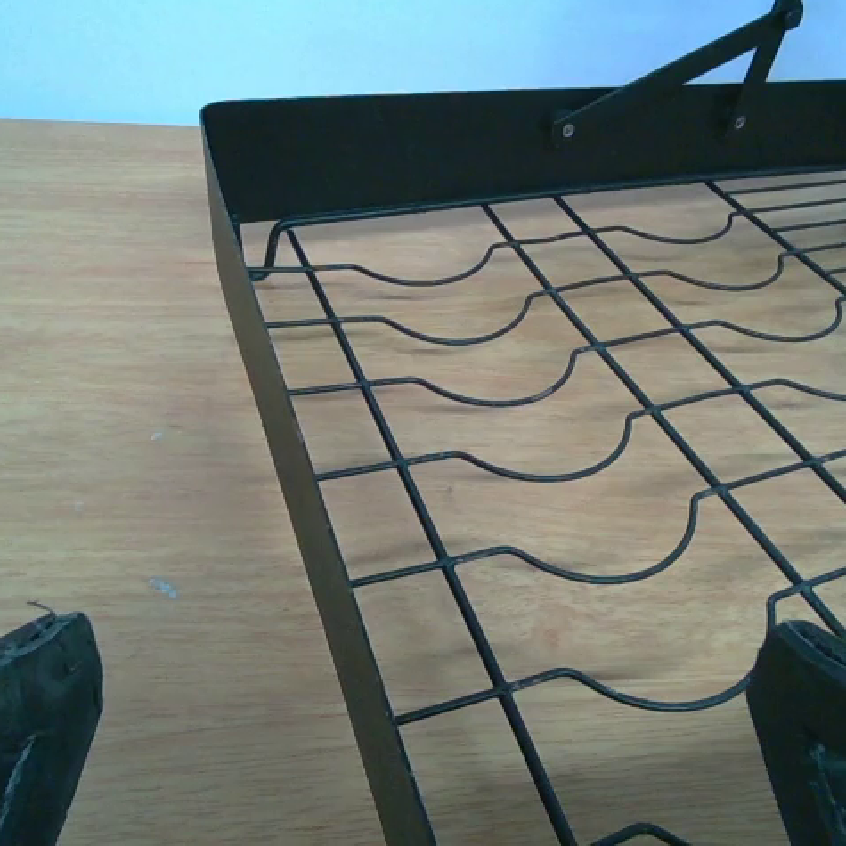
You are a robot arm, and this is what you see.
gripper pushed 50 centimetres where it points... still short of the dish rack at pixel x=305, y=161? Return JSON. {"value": false}
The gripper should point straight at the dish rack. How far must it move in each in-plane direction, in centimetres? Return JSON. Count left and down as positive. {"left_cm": 5.0, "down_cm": -4.1}
